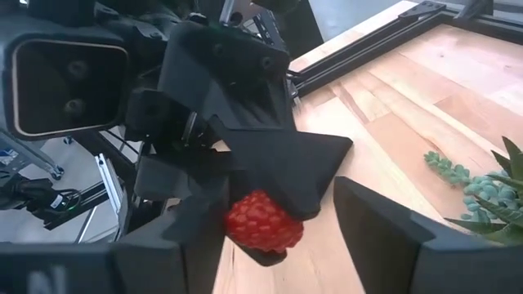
Would you say the red strawberry is less than 6 cm from the gripper's fingertips?
Answer:
yes
